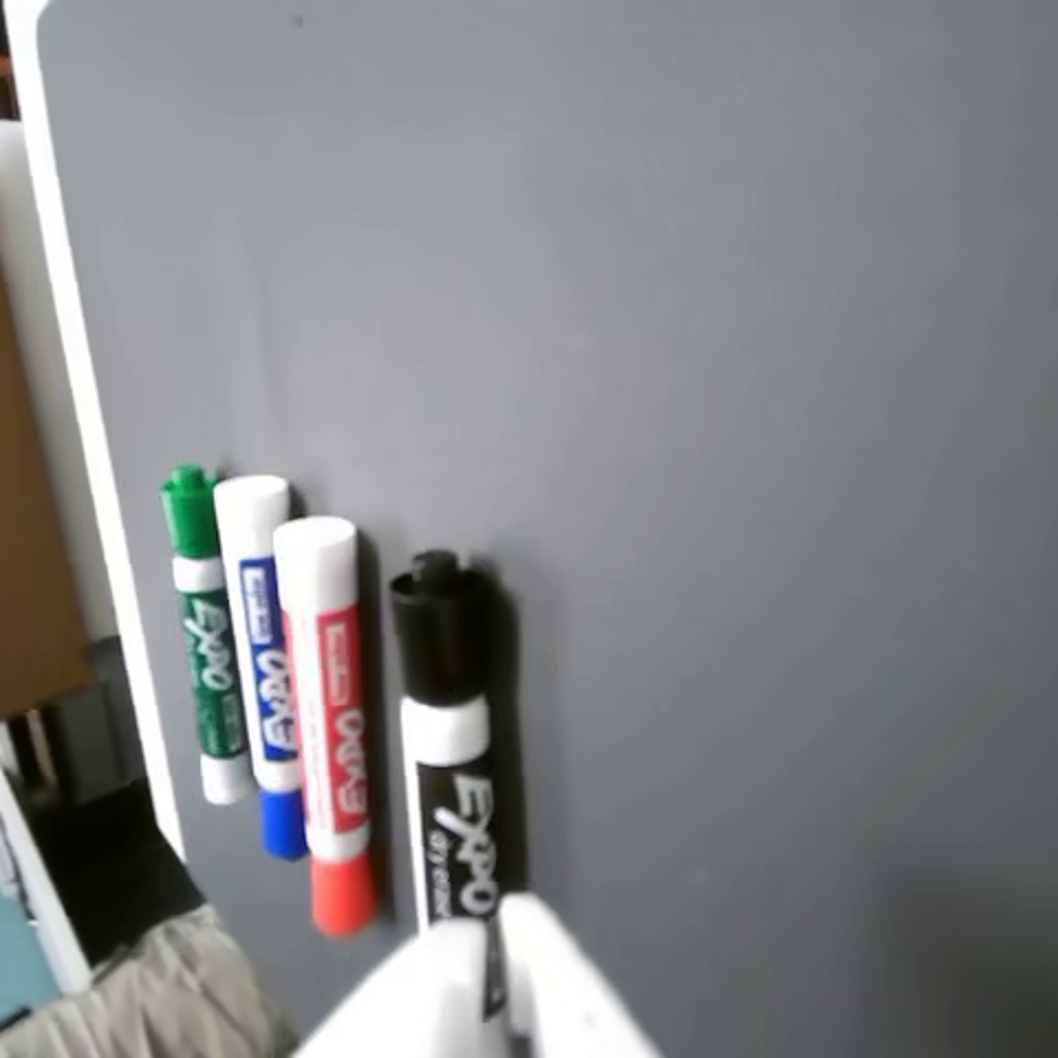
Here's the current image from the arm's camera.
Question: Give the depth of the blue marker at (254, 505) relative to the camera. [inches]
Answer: 7.6

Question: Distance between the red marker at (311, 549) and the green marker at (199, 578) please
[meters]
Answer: 0.089

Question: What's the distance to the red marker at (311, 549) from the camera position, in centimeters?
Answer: 16.9

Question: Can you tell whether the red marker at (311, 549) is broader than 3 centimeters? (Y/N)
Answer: N

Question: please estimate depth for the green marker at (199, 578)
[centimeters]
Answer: 24.3

